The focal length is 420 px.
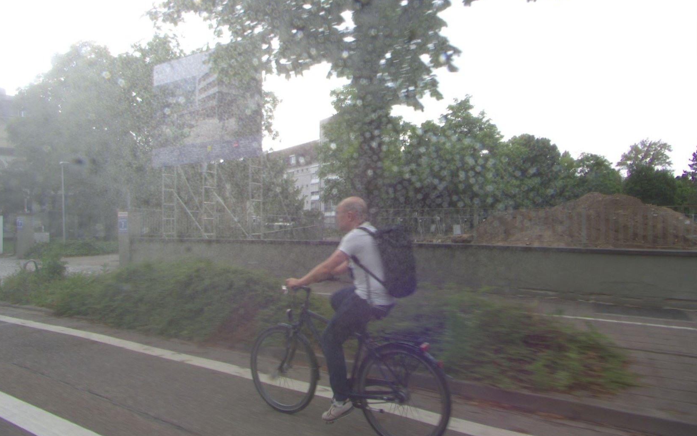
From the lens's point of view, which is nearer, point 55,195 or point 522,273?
point 522,273

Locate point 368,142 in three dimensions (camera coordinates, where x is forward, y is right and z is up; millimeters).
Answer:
(5598, 257, 967)

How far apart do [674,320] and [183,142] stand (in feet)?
44.5

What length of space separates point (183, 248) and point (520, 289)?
992 centimetres

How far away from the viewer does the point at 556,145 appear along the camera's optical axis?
6572 centimetres

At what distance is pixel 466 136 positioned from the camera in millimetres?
36387

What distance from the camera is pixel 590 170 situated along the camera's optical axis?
7368 centimetres

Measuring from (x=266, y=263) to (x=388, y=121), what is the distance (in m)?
7.01

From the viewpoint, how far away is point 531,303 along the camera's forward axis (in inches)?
306

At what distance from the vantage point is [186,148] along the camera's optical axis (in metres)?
13.9

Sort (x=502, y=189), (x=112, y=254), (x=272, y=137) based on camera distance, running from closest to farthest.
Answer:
(x=112, y=254)
(x=272, y=137)
(x=502, y=189)

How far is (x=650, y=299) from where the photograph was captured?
7.41 m

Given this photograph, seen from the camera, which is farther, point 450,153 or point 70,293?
point 450,153

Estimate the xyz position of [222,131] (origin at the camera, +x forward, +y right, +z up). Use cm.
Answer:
(1318, -401, 263)

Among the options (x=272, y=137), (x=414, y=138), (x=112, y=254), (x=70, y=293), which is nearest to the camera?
(x=70, y=293)

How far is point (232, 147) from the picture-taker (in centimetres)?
1295

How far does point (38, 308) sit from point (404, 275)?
841cm

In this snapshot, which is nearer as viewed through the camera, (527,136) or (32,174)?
(32,174)

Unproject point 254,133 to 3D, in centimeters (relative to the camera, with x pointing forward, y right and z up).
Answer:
(1253, -284, 243)

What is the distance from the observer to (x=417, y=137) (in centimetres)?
3752

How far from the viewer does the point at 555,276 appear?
8.11m

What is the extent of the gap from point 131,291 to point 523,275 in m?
7.34

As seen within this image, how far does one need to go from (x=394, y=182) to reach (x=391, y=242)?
276 cm
